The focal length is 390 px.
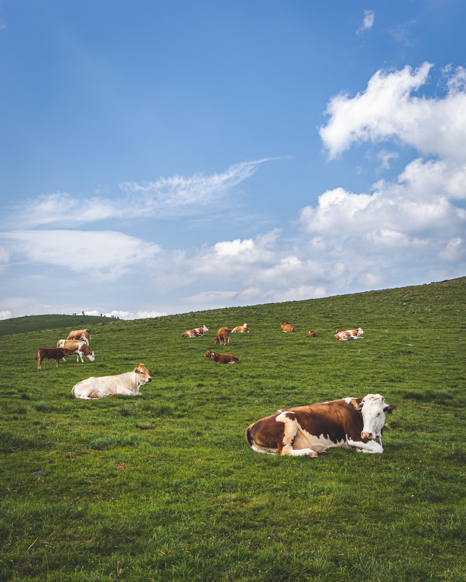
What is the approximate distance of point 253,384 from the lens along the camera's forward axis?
18.1 metres

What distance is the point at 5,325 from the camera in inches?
2714

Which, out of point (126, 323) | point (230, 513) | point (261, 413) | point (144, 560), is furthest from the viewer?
point (126, 323)

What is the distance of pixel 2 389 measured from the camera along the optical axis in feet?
52.6

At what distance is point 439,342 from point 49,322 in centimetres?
6292

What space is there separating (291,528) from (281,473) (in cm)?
203

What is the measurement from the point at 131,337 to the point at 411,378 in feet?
81.7

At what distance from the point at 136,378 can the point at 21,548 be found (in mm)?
12337

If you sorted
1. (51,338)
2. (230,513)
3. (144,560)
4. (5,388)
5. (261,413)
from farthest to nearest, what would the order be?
(51,338), (5,388), (261,413), (230,513), (144,560)

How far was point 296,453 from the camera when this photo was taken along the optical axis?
8.41 meters

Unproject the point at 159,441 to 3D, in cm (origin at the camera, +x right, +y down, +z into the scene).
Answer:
(-182, 372, 964)

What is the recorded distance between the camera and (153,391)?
1669 centimetres

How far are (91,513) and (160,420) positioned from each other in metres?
6.70

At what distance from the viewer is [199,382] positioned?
18656 mm

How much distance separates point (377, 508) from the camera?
605 cm

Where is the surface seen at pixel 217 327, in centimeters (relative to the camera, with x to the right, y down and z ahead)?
(-156, 370, 3981)

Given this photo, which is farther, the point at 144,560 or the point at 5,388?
the point at 5,388

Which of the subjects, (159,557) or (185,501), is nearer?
(159,557)

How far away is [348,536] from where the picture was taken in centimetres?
523

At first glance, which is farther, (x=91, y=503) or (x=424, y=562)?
(x=91, y=503)

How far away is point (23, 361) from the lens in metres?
26.4

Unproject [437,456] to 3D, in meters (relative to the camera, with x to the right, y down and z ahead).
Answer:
(4.65, 3.78, 8.88)

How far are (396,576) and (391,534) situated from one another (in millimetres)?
987
